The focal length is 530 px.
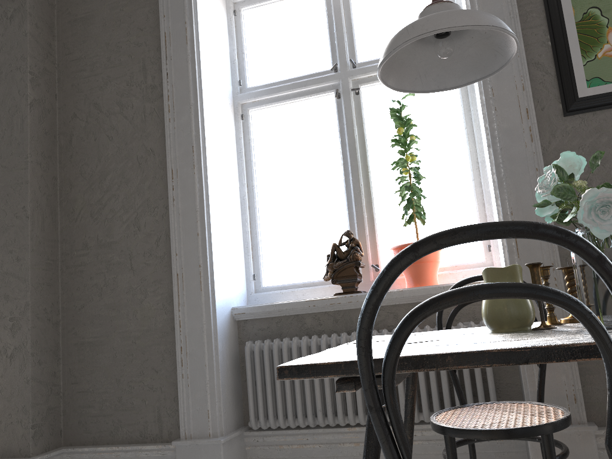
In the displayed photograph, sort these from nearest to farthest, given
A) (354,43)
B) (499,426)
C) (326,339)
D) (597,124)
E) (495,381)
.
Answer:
(499,426) < (597,124) < (495,381) < (326,339) < (354,43)

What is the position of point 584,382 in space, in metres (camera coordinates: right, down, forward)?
(1.00, 0.60, 2.08)

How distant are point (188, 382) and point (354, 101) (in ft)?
5.56

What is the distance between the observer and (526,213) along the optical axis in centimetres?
219

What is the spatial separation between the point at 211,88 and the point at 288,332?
1.36m

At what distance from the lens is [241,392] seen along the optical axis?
8.83ft

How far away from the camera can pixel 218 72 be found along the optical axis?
9.68 feet

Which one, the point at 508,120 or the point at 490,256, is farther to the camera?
the point at 490,256

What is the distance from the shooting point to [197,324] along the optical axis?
8.33 ft

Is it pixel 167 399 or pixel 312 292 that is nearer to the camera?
pixel 167 399

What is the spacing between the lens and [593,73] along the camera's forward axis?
221 centimetres

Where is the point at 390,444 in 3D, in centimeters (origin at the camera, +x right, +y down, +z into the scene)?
(9, 32, 79)

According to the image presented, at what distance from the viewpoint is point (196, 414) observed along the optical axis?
2.48m

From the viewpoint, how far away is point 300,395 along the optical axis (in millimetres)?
2507

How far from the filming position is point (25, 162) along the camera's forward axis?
2744 millimetres

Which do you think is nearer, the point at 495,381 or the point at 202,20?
the point at 495,381

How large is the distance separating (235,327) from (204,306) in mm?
256

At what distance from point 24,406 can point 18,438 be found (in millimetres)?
154

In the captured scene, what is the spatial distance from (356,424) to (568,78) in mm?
1812

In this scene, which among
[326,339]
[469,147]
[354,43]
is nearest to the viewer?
[326,339]

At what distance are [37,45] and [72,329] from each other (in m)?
1.56

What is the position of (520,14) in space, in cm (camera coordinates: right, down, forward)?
(85, -95, 233)

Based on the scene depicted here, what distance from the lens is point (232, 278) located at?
2771 mm
